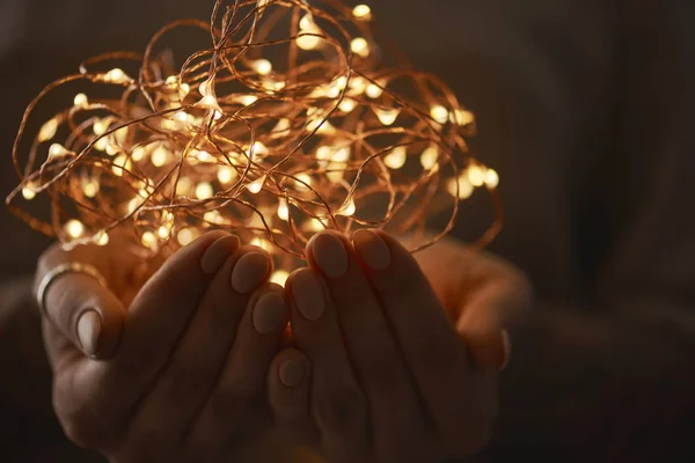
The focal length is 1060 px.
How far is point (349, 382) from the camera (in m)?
0.303
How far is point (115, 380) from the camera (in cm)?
29.8
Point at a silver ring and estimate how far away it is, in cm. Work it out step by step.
Position in the image: (61, 272)
Opposite edges: (36, 293), (94, 267)
Apparent size = √((94 - 36)² + (293 - 267)²) = 64 px
True size ≈ 1.9 cm
Depth = focal length · true size / apparent size = 1060 · 1.9 / 64 = 31.5 cm
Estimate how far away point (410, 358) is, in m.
0.302
